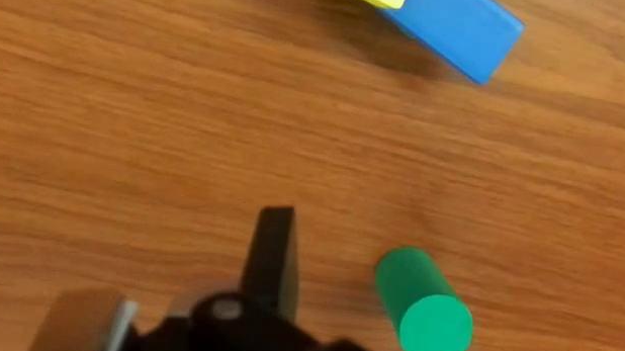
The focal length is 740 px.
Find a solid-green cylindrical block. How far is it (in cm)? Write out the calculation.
Pixel: (427, 311)
Edge pixels: (394, 326), (449, 286)
Apparent size = sqrt((449 - 394)^2 + (326 - 286)^2) = 68 px
Real size ≈ 2.8 cm
Depth = focal length * real size / apparent size = 740 * 2.8 / 68 = 30.5 cm
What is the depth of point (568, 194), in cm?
36.2
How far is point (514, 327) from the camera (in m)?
0.372
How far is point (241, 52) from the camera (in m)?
0.328
